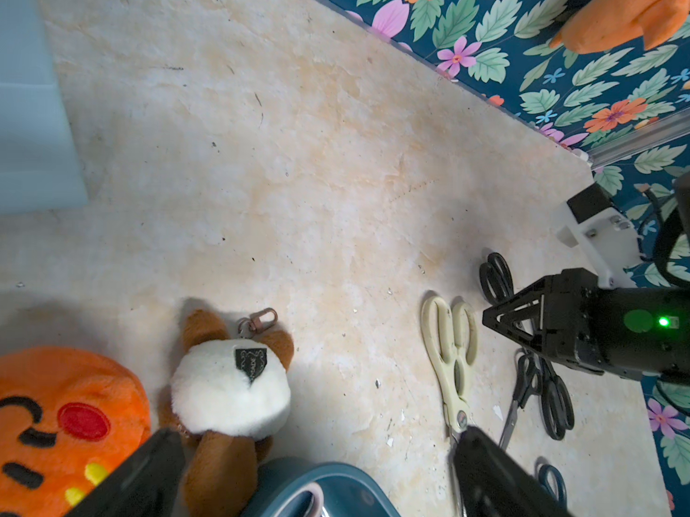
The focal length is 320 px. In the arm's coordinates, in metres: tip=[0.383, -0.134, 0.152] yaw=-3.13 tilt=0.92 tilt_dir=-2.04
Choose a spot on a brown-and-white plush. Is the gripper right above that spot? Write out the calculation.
Brown-and-white plush: pixel (224, 405)
Where the gripper would land: (233, 411)
Gap right in the picture ≈ -0.006 m
Gap up in the picture ≈ 0.003 m
Picture right, in the arm's axes = (cos(yaw), sin(yaw)) = (cos(-3.13), sin(-3.13)) = (-1.000, -0.012)
Picture up, in the arm's axes = (-sin(yaw), cos(yaw)) = (0.012, -1.000)
Move = gap right × picture right + gap up × picture up = -0.006 × (-1.000, -0.012) + 0.003 × (0.012, -1.000) = (0.006, -0.003) m
Goal = tip + move = (0.383, -0.134) + (0.006, -0.003) = (0.389, -0.137) m
Distance to move = √(0.006² + (-0.003)²) = 0.007 m
Lined up (within 0.02 m)? 0.007 < 0.02, so yes
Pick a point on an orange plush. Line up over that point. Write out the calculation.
Orange plush: pixel (26, 429)
Where the gripper would land: (233, 411)
Gap right in the picture ≈ -0.084 m
Gap up in the picture ≈ 0.000 m
Picture right, in the arm's axes = (cos(yaw), sin(yaw)) = (cos(-3.13), sin(-3.13)) = (-1.000, -0.012)
Picture up, in the arm's axes = (-sin(yaw), cos(yaw)) = (0.012, -1.000)
Move = gap right × picture right + gap up × picture up = -0.084 × (-1.000, -0.012) + 0.000 × (0.012, -1.000) = (0.084, 0.001) m
Goal = tip + move = (0.383, -0.134) + (0.084, 0.001) = (0.467, -0.133) m
Distance to move = √(0.084² + 0.001²) = 0.084 m
Already lined up (within 0.02 m)? 0.084 ≥ 0.02, so no
